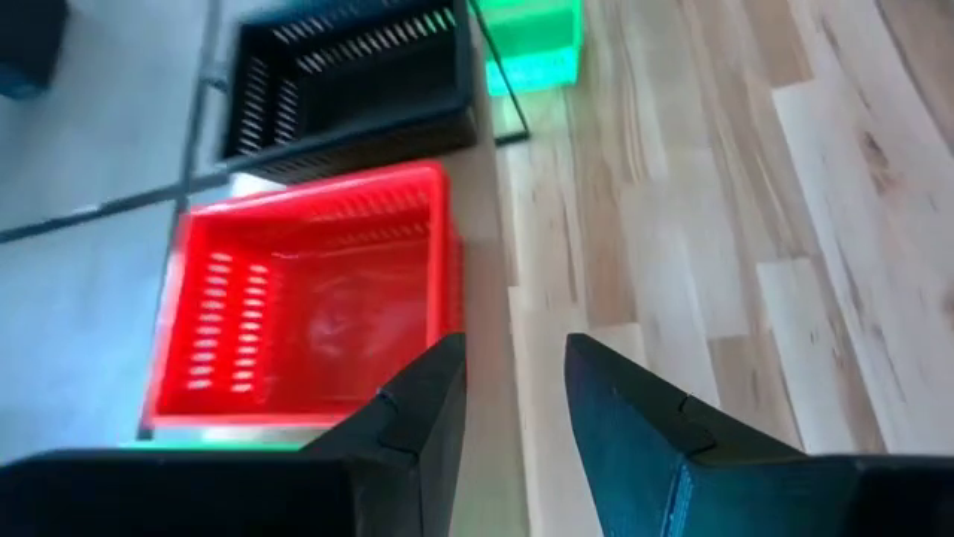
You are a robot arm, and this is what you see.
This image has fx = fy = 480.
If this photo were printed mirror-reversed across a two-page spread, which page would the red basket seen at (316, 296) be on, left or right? right
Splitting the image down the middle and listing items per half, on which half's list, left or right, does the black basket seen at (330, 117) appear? left
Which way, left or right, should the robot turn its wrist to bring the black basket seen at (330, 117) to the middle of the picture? left
